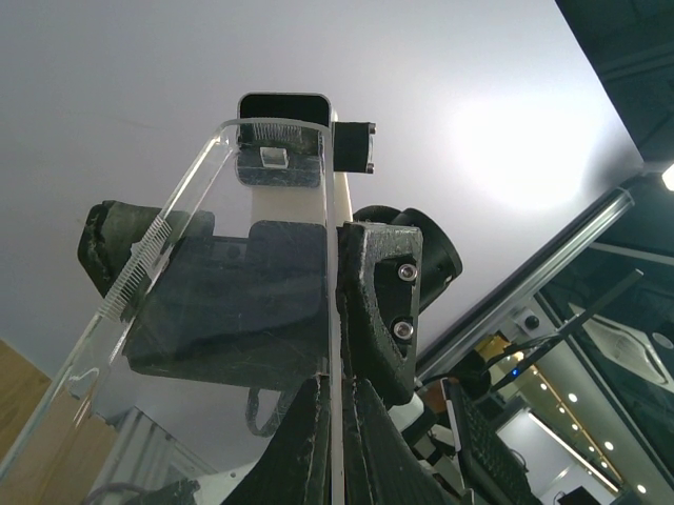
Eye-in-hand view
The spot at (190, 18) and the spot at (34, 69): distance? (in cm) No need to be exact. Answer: About 21 centimetres.
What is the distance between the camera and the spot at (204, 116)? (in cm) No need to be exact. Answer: About 58 centimetres.
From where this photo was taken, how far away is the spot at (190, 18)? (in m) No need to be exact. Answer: About 0.55 metres.
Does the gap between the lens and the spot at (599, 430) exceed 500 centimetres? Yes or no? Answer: No.
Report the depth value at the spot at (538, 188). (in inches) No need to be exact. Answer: About 27 inches.
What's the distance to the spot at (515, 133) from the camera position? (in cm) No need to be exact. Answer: About 67 centimetres.
